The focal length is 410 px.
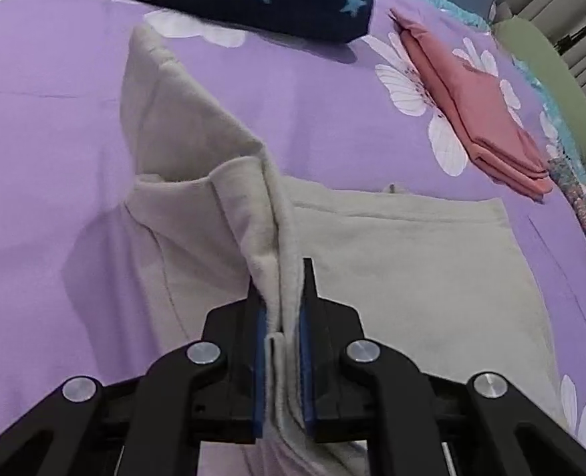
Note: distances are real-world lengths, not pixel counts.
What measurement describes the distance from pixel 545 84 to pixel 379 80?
947mm

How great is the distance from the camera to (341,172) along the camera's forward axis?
0.299m

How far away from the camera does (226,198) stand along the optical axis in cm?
11.4

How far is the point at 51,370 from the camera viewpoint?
15.0cm

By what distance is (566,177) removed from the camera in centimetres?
62.8

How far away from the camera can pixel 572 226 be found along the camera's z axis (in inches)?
20.87

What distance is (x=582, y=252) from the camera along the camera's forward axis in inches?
19.78

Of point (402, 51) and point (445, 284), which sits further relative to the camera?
point (402, 51)

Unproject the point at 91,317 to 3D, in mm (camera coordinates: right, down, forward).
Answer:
(-92, 40, 171)

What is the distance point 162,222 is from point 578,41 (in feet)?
5.015

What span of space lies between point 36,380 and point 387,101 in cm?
36.7

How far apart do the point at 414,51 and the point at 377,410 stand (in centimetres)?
55.8

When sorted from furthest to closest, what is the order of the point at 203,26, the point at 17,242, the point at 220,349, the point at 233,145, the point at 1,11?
the point at 203,26 → the point at 1,11 → the point at 17,242 → the point at 233,145 → the point at 220,349

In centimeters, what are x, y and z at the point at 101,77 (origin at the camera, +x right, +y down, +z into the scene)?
(-12.1, -9.7, 22.4)

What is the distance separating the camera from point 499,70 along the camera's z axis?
2.537ft

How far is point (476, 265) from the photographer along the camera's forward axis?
1.122 feet

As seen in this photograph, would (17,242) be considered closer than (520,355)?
Yes
